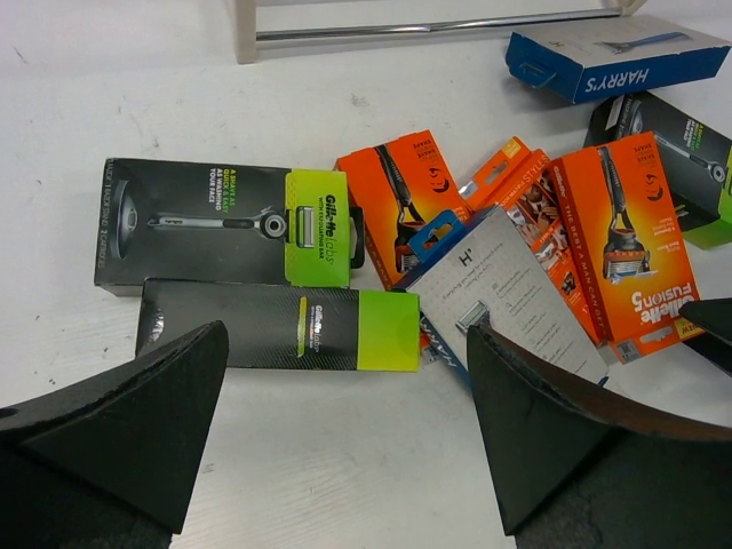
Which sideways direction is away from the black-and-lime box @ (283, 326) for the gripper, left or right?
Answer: Right.
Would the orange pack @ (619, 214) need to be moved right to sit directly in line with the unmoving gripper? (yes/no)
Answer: No.
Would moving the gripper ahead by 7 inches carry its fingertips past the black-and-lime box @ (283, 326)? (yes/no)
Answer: Yes.
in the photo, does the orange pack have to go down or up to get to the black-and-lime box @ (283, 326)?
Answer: Down.
